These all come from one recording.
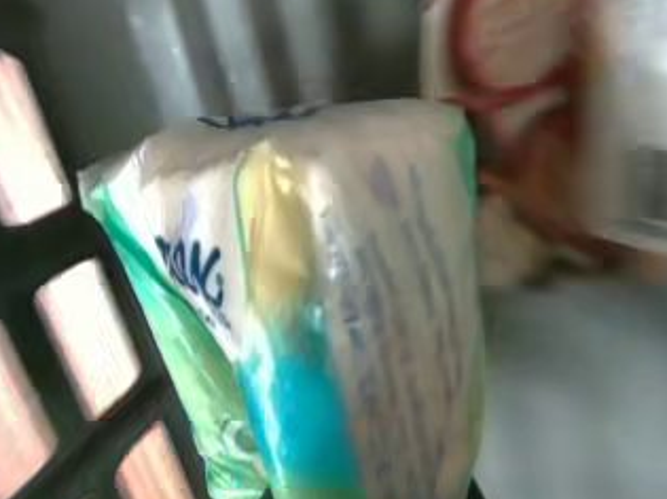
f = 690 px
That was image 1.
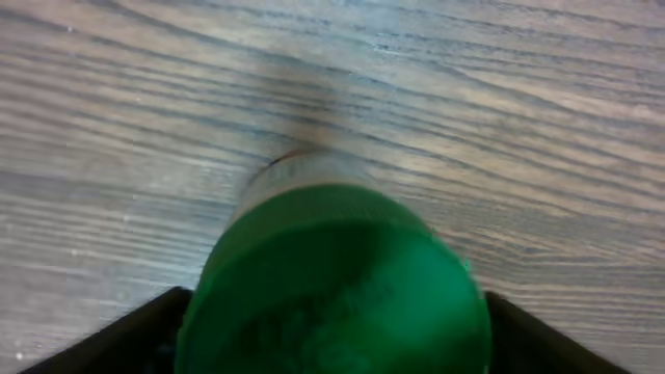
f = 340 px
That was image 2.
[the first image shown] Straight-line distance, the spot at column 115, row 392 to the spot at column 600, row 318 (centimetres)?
Approximately 8.8 cm

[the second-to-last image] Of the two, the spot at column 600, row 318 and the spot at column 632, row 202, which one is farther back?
The spot at column 600, row 318

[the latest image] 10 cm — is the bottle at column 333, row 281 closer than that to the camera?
Yes

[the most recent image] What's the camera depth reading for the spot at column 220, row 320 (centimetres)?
Approximately 6.2 cm

